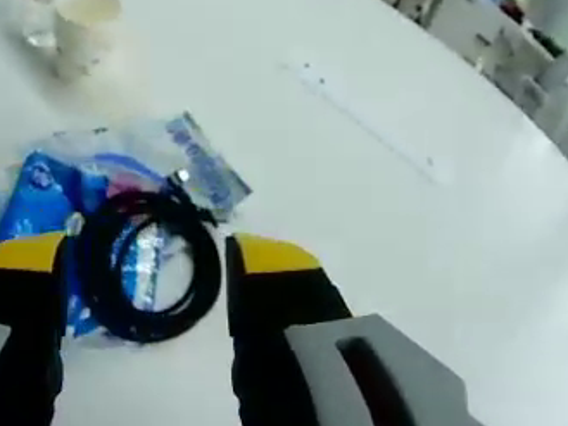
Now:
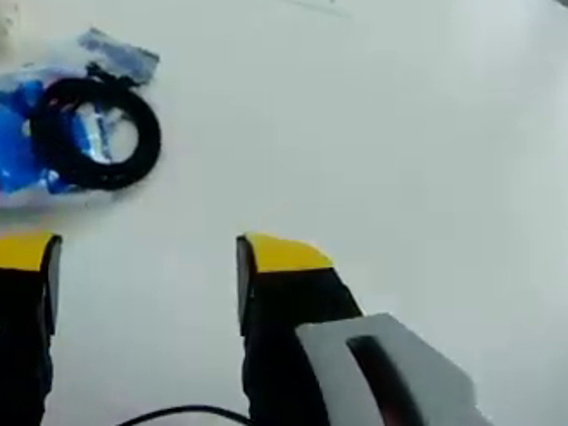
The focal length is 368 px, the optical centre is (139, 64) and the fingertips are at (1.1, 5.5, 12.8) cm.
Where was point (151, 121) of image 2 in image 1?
[214, 275]
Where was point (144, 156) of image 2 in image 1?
[189, 310]
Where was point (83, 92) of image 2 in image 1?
[153, 208]
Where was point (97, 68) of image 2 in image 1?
[179, 184]
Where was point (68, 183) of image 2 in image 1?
[98, 325]
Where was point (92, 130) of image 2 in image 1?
[145, 260]
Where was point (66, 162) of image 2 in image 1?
[103, 298]
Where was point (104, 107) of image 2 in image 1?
[168, 233]
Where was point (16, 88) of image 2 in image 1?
[77, 167]
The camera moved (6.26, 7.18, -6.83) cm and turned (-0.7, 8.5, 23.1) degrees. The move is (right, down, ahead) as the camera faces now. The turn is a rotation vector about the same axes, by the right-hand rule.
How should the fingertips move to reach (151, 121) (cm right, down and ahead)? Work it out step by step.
Match in image 1: (214, 275)
Lens distortion: too large to triangulate
Depth by eye ≈ 30.3 cm
Right of the camera = (x - centre x) · depth / focal length = (151 - 139) · 30.3 / 368 = 1.0 cm
Down from the camera = (y - centre y) · depth / focal length = (121 - 64) · 30.3 / 368 = 4.7 cm
Offset = (right, down, depth) - fingertips = (1.0, 4.7, 30.3) - (1.1, 5.5, 12.8) = (-0.1, -0.8, 17.5) cm
Is that point where the fingertips would close? no
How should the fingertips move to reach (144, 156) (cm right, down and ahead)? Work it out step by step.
Match in image 1: (189, 310)
Lens distortion: too large to triangulate
Depth by eye ≈ 27.8 cm
Right of the camera ≈ 0.3 cm
Down from the camera ≈ 7.1 cm
Offset = (right, down, depth) - fingertips = (0.3, 7.1, 27.8) - (1.1, 5.5, 12.8) = (-0.8, 1.6, 15.0) cm
Is that point where the fingertips would close? no
